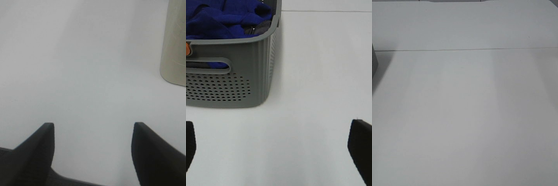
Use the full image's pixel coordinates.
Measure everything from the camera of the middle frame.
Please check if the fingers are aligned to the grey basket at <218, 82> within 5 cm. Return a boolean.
false

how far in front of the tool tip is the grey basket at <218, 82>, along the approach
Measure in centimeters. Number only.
22.2

